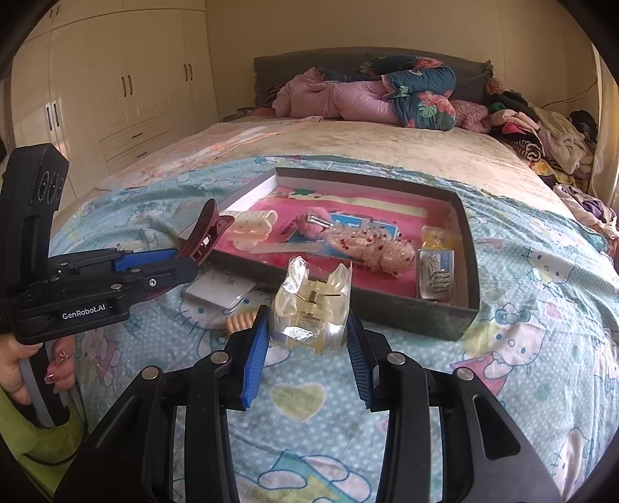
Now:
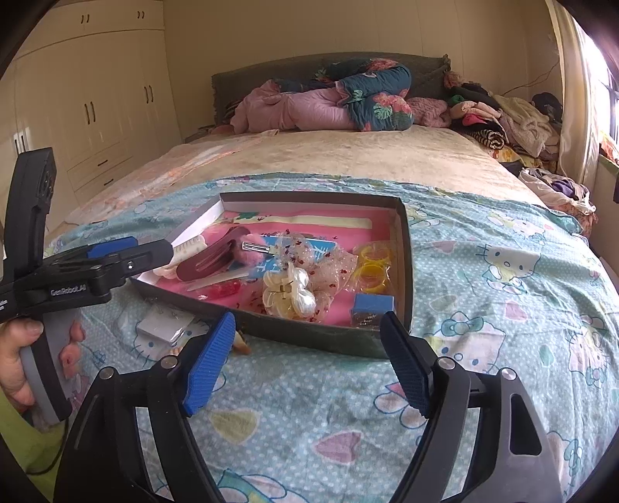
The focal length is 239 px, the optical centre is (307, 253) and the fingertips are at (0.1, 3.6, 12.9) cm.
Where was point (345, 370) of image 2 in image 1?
[417, 346]
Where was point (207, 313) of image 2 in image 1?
[268, 280]
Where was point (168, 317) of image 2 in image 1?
[223, 283]
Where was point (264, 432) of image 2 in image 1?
[331, 409]
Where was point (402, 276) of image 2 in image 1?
[463, 264]
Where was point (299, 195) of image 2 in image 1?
[357, 177]
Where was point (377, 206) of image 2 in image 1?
[433, 197]
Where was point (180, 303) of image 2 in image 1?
[237, 270]
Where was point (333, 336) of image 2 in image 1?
[410, 310]
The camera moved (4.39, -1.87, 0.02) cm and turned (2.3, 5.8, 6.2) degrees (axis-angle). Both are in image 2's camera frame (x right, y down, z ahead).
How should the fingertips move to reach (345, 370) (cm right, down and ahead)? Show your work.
In image 1: (417, 346)
Lens distortion: too large to triangulate
Depth by eye ≈ 15.7 cm
Right of the camera ≈ 2.8 cm
Down from the camera ≈ 8.5 cm
Offset = (right, down, depth) − fingertips = (2.8, 8.5, 15.7) − (0.1, 3.6, 12.9) = (2.7, 4.9, 2.8) cm
Would the fingertips close on that exact spot? no
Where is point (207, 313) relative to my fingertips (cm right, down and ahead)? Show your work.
In image 1: (268, 280)
Lens distortion: too large to triangulate
Depth by eye ≈ 19.6 cm
Right of the camera ≈ -9.0 cm
Down from the camera ≈ 5.4 cm
Offset = (right, down, depth) − fingertips = (-9.0, 5.4, 19.6) − (0.1, 3.6, 12.9) = (-9.1, 1.8, 6.7) cm
Would the fingertips close on that exact spot? no
